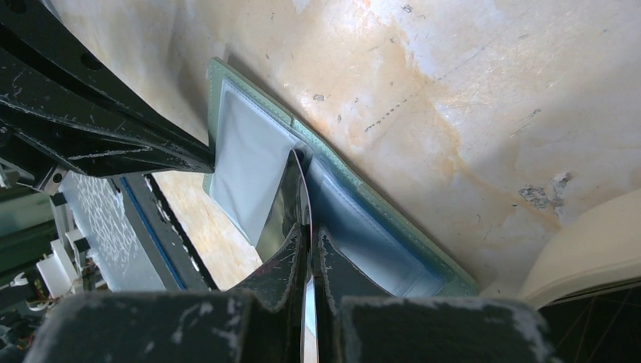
From the viewpoint of this photo, the spot at (580, 308) is 79 millimeters away.
From the lens, the spot at (37, 295) is about 869 millimeters away.
The 3D distance between the spot at (379, 45) and the spot at (37, 295) comes to 1143 millimeters.
The spot at (379, 45) lies at roughly 111 millimeters from the camera.
Of the two, the spot at (31, 197) and the spot at (184, 262), the farther is the spot at (31, 197).
From the viewpoint of this photo, the spot at (504, 284) is 109 millimeters away.
The distance between the lens and the spot at (341, 122) is 133 millimeters.
